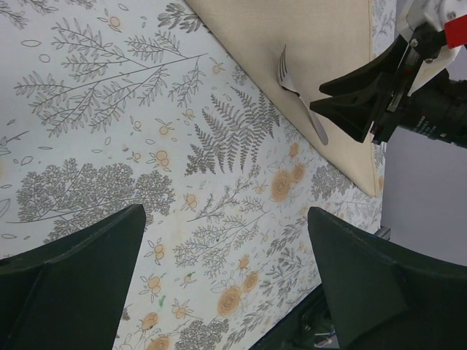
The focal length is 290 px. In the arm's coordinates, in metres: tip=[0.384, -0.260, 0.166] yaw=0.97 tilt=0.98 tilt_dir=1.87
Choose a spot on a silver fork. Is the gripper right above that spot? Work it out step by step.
Silver fork: pixel (284, 76)
Where the gripper would land: (117, 178)
Error right in the picture: about 0.216 m
Error up in the picture: about 0.109 m
Picture right, in the arm's axes = (cos(yaw), sin(yaw)) = (cos(0.97), sin(0.97)) = (0.565, 0.825)
Picture up, in the arm's axes = (-sin(yaw), cos(yaw)) = (-0.825, 0.565)
Move = error right * picture right + error up * picture up = 0.216 * (0.565, 0.825) + 0.109 * (-0.825, 0.565) = (0.032, 0.240) m
Goal = tip + move = (0.384, -0.260) + (0.032, 0.240) = (0.416, -0.020) m
Distance to move = sqrt(0.032^2 + 0.240^2) = 0.242 m
Lined up (within 0.02 m)? 0.242 >= 0.02, so no
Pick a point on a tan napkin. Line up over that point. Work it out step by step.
Tan napkin: pixel (326, 33)
Where the gripper would land: (117, 178)
Error right in the picture: about 0.307 m
Error up in the picture: about 0.181 m
Picture right, in the arm's axes = (cos(yaw), sin(yaw)) = (cos(0.97), sin(0.97)) = (0.565, 0.825)
Picture up, in the arm's axes = (-sin(yaw), cos(yaw)) = (-0.825, 0.565)
Move = error right * picture right + error up * picture up = 0.307 * (0.565, 0.825) + 0.181 * (-0.825, 0.565) = (0.024, 0.356) m
Goal = tip + move = (0.384, -0.260) + (0.024, 0.356) = (0.408, 0.096) m
Distance to move = sqrt(0.024^2 + 0.356^2) = 0.357 m
Already lined up (within 0.02 m)? 0.357 >= 0.02, so no
